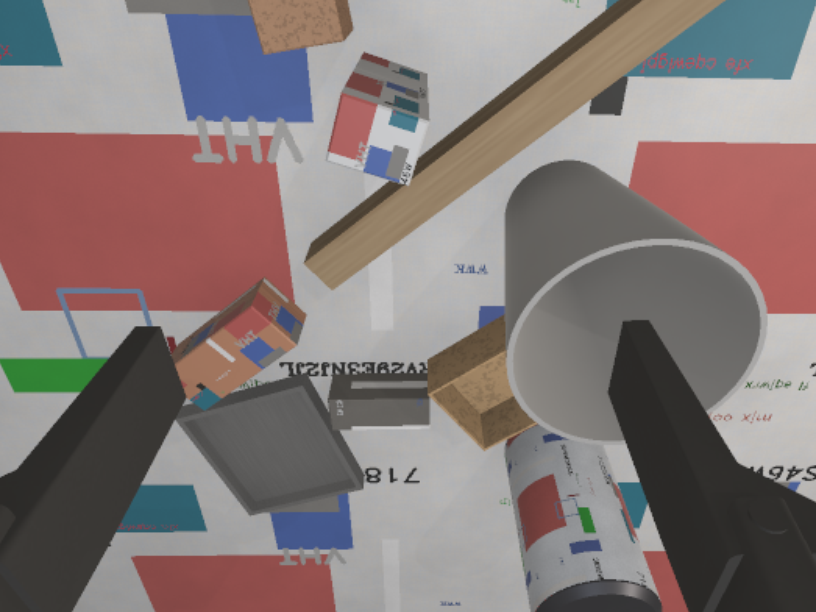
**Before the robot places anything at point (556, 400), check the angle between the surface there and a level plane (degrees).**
84

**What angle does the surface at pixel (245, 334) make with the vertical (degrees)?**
90

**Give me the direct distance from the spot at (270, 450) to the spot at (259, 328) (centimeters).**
12.4

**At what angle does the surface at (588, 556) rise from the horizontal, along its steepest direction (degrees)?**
90

